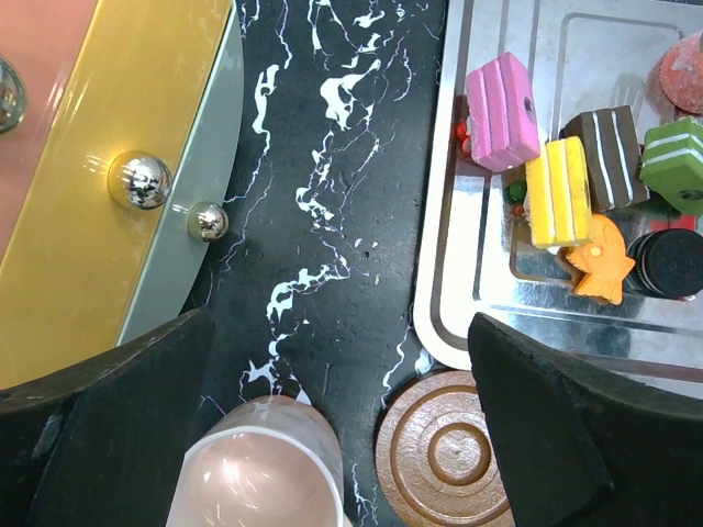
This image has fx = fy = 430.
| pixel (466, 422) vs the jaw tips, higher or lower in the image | lower |
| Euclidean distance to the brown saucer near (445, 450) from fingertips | 178 millimeters |
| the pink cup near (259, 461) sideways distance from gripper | left by 53 millimeters |
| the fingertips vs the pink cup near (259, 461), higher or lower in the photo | higher |
